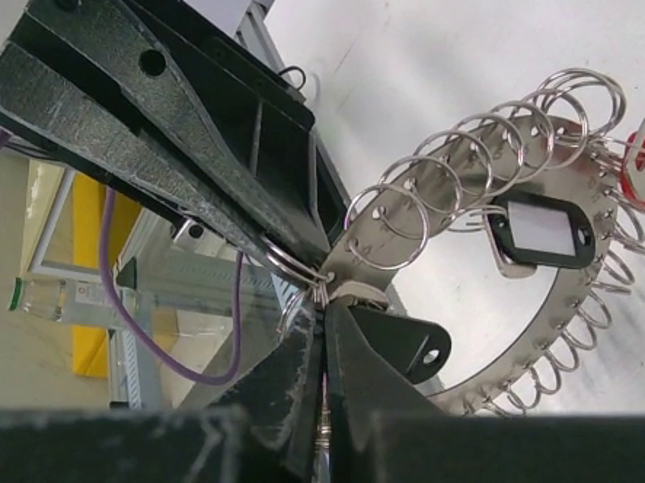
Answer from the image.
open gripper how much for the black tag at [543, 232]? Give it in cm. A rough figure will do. Just about 2 cm.
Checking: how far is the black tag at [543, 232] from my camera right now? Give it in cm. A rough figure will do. That's 18 cm.
